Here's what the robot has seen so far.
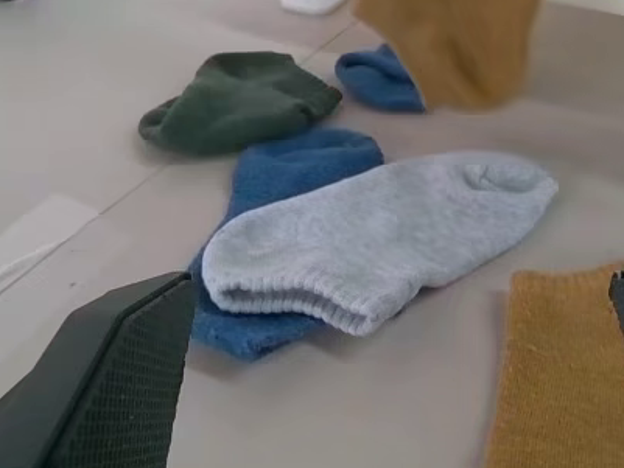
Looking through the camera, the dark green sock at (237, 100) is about 35.9 cm away.
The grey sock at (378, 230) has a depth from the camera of 27.3 cm.
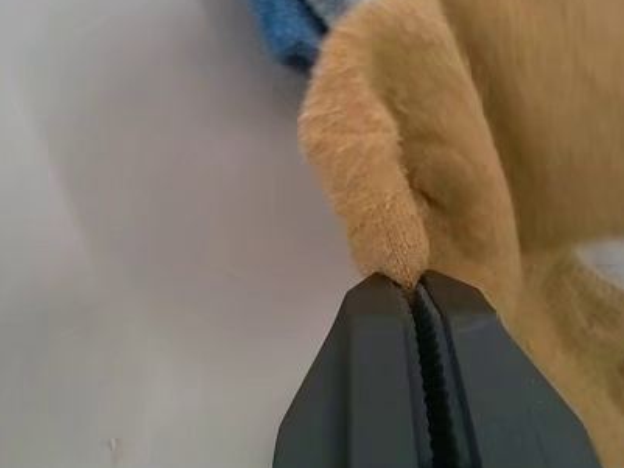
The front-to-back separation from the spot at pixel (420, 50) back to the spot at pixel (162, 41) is 4.0 cm.
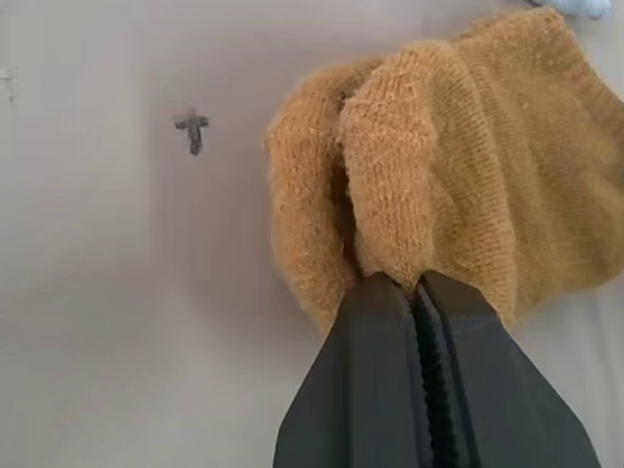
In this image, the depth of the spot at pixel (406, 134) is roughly 10.3 cm.
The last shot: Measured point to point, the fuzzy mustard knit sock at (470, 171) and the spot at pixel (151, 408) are 7.6 cm apart.
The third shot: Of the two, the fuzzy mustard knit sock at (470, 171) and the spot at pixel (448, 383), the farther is the fuzzy mustard knit sock at (470, 171).
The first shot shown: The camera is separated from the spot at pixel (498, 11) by 24.5 cm.
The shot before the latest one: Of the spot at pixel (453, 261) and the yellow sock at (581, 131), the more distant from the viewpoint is the yellow sock at (581, 131).
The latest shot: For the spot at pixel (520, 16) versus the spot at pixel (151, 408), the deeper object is the spot at pixel (520, 16).
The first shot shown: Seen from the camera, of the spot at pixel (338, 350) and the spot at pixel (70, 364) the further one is the spot at pixel (338, 350).
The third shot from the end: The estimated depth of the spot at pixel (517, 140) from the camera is 35.2 cm.
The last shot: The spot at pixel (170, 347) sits 11.2 cm from the camera.
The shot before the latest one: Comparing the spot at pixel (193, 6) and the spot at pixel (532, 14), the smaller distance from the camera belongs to the spot at pixel (532, 14).
